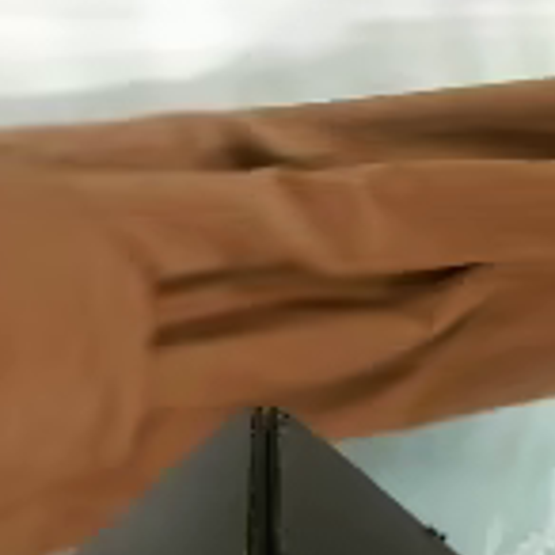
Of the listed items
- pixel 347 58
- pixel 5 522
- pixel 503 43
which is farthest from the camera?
pixel 503 43

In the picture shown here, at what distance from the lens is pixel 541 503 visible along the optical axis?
506 mm

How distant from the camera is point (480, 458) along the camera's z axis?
1.566 ft

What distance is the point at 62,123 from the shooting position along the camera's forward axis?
0.349 m

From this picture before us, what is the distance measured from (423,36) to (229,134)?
170 mm

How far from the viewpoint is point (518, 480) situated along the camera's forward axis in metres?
0.495

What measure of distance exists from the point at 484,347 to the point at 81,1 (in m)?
0.236

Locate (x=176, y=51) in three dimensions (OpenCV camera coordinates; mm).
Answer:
(-43, -96, 391)

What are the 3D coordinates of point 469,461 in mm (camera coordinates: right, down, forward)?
(100, 96, 471)

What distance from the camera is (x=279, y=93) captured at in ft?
1.396

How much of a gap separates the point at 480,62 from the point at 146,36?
23.0cm

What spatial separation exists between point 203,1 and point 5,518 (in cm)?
23.2

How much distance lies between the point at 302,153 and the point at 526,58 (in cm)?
23.1

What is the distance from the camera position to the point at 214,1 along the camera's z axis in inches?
16.09

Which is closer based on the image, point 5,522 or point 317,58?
point 5,522

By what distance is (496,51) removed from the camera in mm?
544

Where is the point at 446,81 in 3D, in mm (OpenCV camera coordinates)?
(94, -109, 509)

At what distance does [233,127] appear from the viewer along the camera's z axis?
0.386m

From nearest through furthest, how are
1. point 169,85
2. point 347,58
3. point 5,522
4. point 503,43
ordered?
1. point 5,522
2. point 169,85
3. point 347,58
4. point 503,43

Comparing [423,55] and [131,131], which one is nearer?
[131,131]

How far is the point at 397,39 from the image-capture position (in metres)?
0.486

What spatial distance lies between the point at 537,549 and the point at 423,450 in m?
0.106
